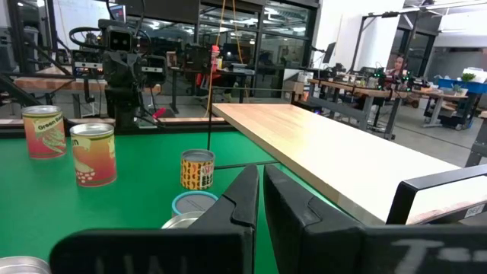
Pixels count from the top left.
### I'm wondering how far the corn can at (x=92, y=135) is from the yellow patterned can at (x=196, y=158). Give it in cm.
Roughly 18.0 cm in a straight line.

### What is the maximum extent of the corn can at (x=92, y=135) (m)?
I'd say 0.113 m.

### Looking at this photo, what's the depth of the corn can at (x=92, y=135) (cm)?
41.0 cm from the camera.

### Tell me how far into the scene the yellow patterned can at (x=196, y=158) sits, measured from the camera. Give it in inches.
Looks like 18.5 in.

